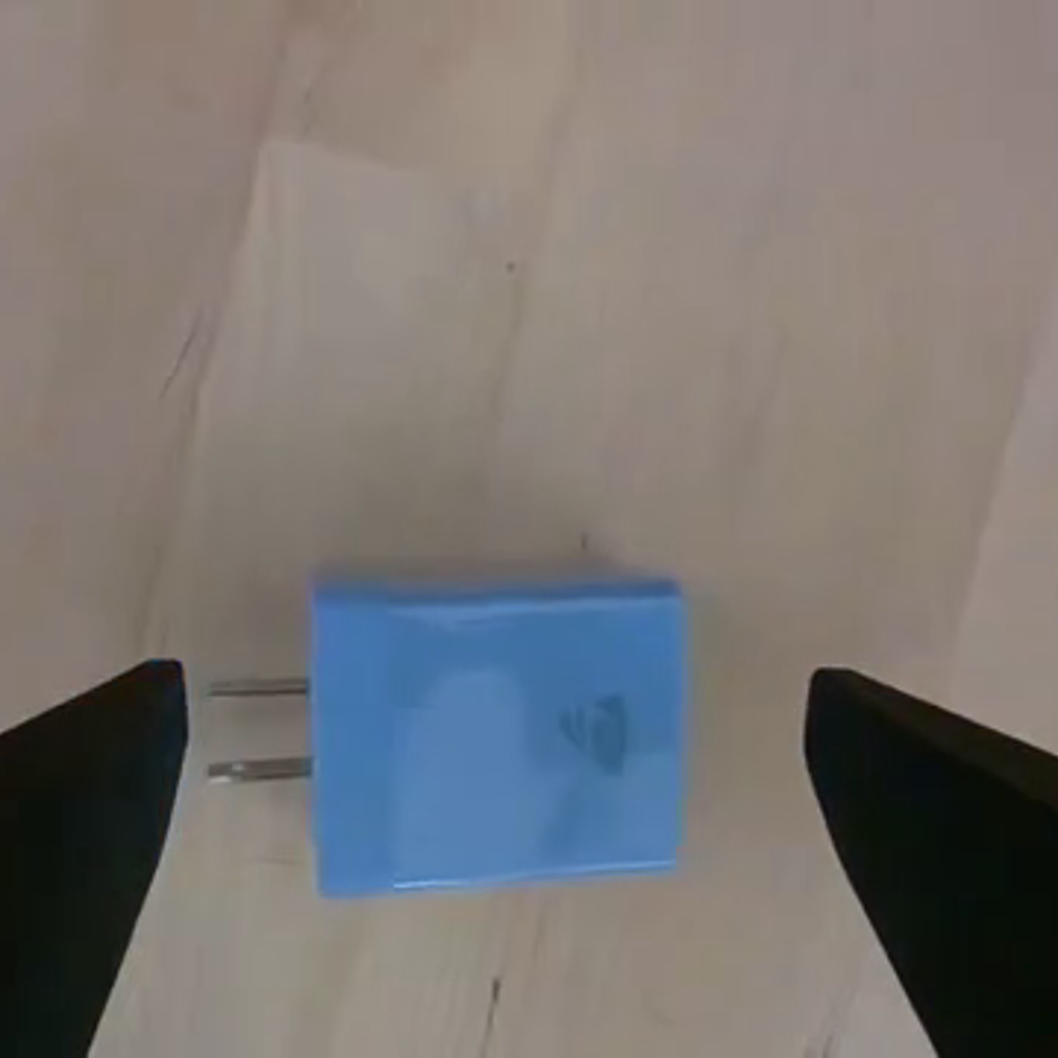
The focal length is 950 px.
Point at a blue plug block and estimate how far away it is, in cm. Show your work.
Pixel: (498, 730)
Endpoints: (312, 734), (683, 730)
Size in pixels = sqrt((683 - 312)**2 + (734 - 730)**2) = 371 px
Real size ~ 5.4 cm
Depth = focal length * real size / size in pixels = 950 * 5.4 / 371 = 13.8 cm
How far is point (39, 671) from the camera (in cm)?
15.6
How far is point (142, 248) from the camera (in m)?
0.15
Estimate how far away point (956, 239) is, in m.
0.17
